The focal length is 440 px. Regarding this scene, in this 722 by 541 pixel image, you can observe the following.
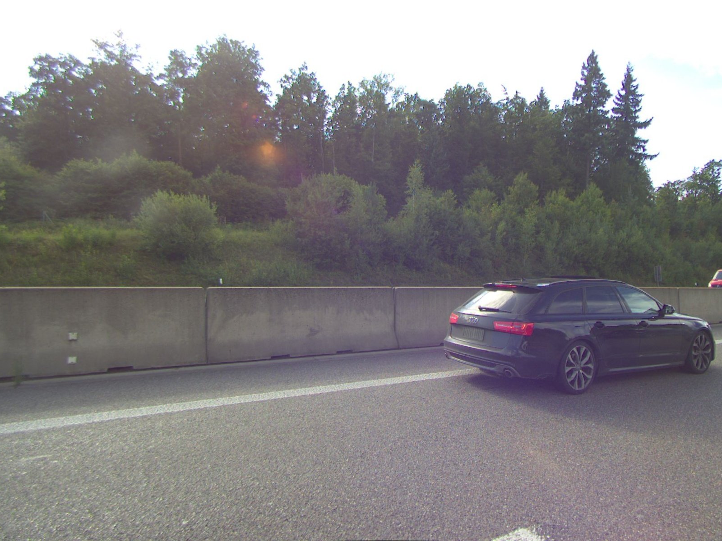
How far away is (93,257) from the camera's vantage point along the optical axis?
26074 mm

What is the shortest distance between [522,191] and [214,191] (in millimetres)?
31455

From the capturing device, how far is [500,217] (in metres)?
41.6

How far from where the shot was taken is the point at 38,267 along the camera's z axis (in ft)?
78.7

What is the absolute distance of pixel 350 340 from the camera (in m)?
8.28

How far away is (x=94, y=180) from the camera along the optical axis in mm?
35078

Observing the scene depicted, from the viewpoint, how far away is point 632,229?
159 feet

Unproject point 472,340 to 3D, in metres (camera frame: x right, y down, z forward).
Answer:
(1.45, 0.87, 5.66)

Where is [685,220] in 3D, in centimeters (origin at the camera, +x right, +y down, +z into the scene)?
(5302, -782, 6942)

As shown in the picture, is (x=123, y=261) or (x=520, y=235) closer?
(x=123, y=261)

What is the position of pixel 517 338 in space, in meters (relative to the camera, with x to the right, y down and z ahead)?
(1.88, 0.79, 5.23)

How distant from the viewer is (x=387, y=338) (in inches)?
340

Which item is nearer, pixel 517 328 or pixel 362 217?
pixel 517 328

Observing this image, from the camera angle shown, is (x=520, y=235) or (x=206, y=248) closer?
(x=206, y=248)

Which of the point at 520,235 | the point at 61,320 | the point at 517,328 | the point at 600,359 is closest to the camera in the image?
the point at 517,328

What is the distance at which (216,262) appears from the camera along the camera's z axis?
28820 millimetres

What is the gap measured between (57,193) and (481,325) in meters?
37.0

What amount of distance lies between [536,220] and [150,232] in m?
36.4

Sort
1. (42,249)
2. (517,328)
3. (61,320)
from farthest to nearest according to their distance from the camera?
1. (42,249)
2. (61,320)
3. (517,328)

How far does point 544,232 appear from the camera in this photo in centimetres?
4647

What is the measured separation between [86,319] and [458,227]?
33.5 m

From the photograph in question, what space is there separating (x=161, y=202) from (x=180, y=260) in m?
3.49

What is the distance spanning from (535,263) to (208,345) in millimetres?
40865
